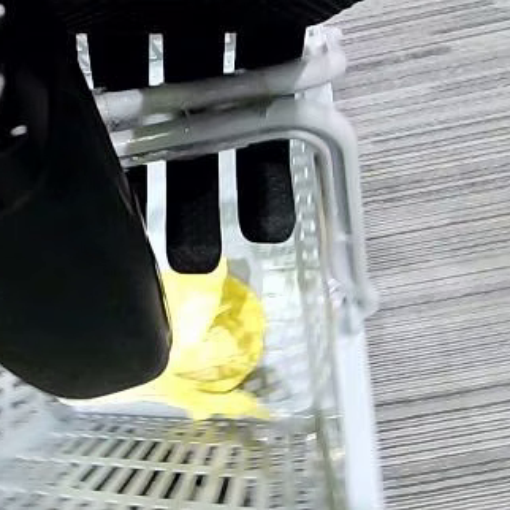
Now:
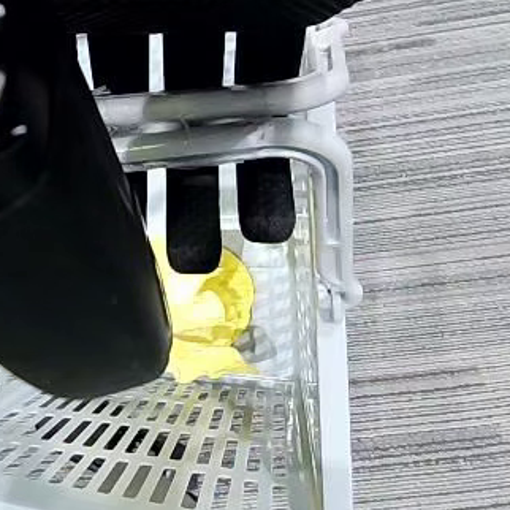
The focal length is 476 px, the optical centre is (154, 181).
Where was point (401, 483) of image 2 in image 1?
[466, 506]
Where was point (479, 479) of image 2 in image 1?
out of view
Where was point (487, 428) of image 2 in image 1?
out of view
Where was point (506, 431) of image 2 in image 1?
out of view
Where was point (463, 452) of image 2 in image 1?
out of view
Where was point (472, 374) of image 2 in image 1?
out of view
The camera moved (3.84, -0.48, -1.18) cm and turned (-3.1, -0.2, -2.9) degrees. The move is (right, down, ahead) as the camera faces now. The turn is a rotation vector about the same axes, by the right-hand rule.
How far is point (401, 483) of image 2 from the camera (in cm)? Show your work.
In image 1: (466, 506)
Lens distortion: small
Corrected for the turn = (466, 506) rotated by (3.1, 0.2, 2.9) degrees = (442, 485)
Disparity in x = 442 - 401 = 41 px
Pixels from centre = 442 - 154 = 288 px
Depth = (focal length * move right - pixels from centre * move ahead) / disparity = (476 * 3.84 - 288 * (-1.18)) / 41 = (1827.84 - (-339.84)) / 41 = 2167.68 / 41 = 52.9 cm
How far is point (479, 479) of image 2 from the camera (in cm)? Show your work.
In image 1: out of view, so can't triangulate
Estimated depth: about 51.5 cm
